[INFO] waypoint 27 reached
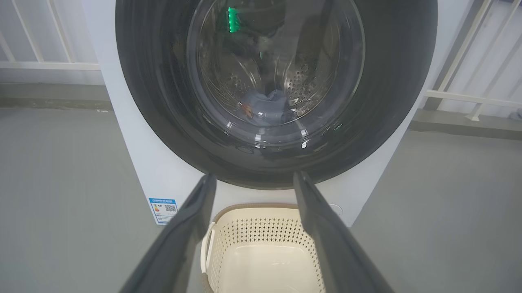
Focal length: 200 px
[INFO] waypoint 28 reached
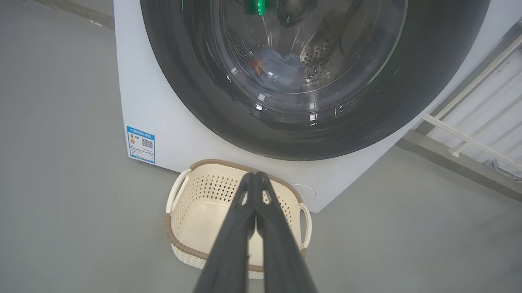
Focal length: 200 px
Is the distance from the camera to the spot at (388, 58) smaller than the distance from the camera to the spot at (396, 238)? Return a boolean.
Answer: True
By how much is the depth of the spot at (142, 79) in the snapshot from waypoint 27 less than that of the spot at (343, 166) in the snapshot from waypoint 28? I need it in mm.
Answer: 171 mm
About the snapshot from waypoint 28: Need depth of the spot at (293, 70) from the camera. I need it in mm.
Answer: Approx. 400 mm
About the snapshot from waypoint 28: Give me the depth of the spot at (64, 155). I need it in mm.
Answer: Approx. 485 mm
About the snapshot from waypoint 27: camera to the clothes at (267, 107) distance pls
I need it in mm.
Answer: Approx. 418 mm
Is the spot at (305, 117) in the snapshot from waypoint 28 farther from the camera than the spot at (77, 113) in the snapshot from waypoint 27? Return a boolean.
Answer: False
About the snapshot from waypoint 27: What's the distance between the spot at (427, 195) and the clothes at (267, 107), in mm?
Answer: Approx. 724 mm
